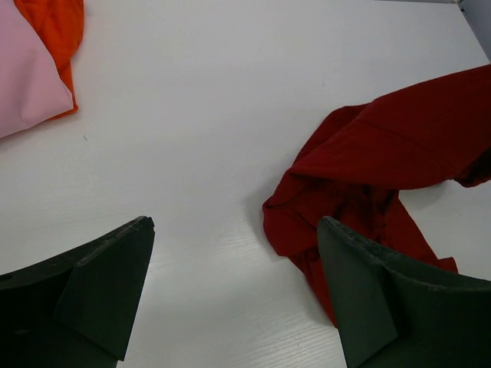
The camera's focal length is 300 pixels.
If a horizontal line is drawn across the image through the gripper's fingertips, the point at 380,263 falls below it.
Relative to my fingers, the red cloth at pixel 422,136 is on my right.
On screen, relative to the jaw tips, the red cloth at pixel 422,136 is higher.
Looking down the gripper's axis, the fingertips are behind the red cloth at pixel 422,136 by 16.5 cm.
